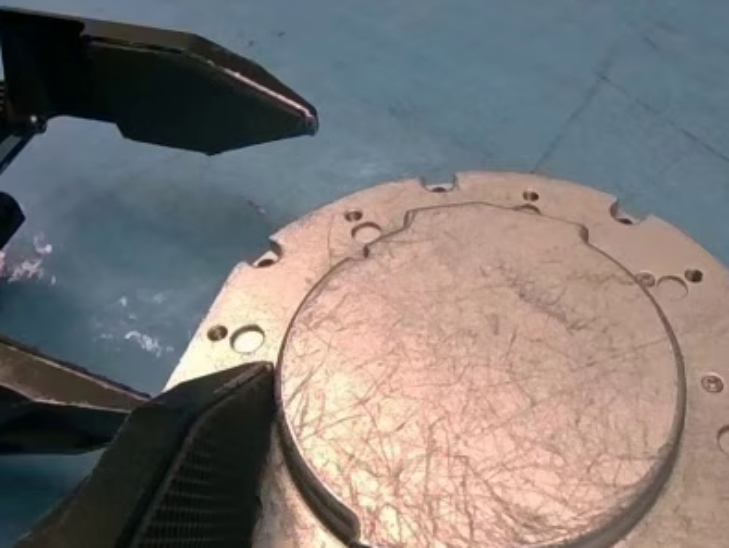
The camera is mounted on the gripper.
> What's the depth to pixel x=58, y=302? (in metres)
0.183 metres.
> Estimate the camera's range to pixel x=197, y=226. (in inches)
7.6 inches.
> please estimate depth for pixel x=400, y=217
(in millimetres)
123 millimetres.
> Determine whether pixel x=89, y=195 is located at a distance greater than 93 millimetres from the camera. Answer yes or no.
Yes.
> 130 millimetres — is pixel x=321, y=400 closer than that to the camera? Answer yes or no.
Yes.
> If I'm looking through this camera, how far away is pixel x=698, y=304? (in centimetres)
10.4 centimetres.
